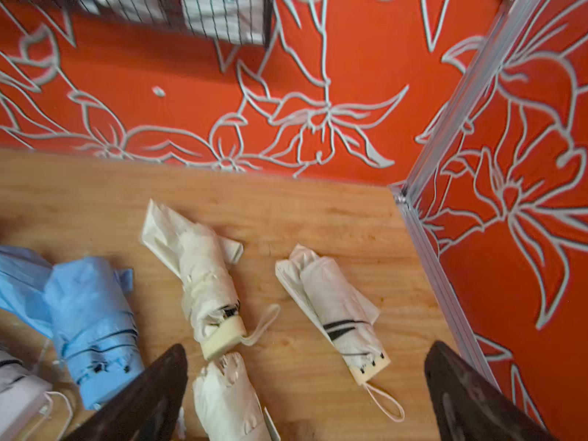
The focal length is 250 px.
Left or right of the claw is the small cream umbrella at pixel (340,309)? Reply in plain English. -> Hmm, right.
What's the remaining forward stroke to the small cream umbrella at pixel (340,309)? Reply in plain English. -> 0.19 m forward.
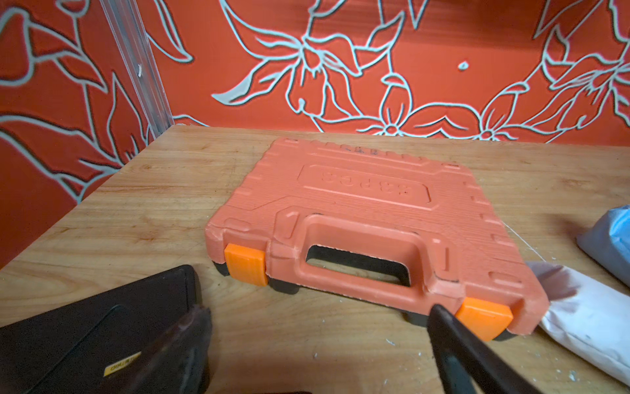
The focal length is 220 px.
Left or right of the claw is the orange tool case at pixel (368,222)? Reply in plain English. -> Hmm, right.
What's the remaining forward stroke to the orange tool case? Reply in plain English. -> 0.10 m forward.
